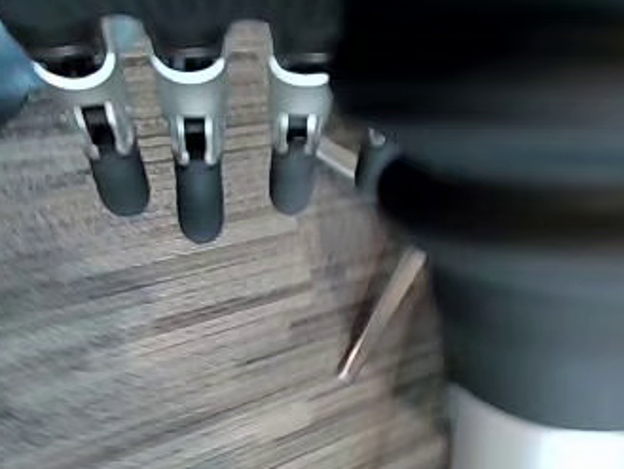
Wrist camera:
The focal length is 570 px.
- lens-to-spot at pixel (458, 109) distance: 69 mm
- depth of the spot at pixel (607, 390): 104 mm
- which nearer the spot at pixel (84, 29) or the spot at pixel (346, 468): the spot at pixel (84, 29)
- the spot at pixel (29, 114)/the spot at pixel (480, 71) farther from lens: the spot at pixel (29, 114)
- real distance the spot at pixel (440, 126) to the spot at pixel (84, 29): 47 mm
- the spot at pixel (440, 126) camera range: 70 mm
- straight-line distance the spot at pixel (480, 71) to the spot at pixel (29, 114): 571 mm
